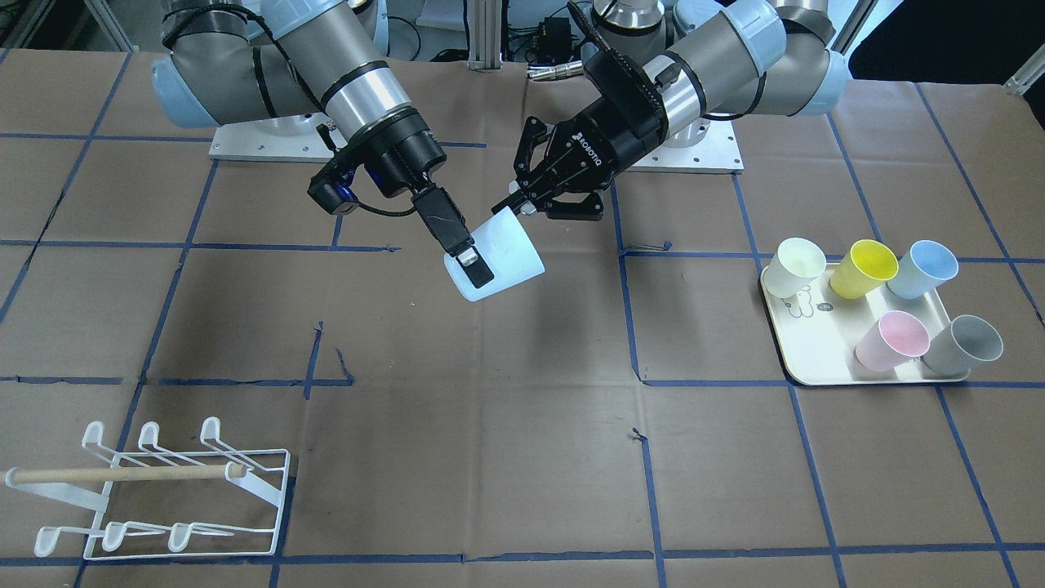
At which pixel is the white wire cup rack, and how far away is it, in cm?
(218, 500), 75.2 cm
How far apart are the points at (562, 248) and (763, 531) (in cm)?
52.3
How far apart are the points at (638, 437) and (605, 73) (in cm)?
52.1
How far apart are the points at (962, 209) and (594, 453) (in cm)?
87.0
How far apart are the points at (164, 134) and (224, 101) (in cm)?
59.4
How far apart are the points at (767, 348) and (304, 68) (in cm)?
75.9
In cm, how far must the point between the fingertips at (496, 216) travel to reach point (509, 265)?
6.3
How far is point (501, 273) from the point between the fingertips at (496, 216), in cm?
6.8
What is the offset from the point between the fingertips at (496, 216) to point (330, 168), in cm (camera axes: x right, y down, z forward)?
-15.5, -3.7, -5.3
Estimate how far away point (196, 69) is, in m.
0.585
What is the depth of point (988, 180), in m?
1.112
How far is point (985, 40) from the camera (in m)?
1.926
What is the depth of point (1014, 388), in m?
0.896
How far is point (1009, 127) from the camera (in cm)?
119.7
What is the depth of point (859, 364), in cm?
89.2
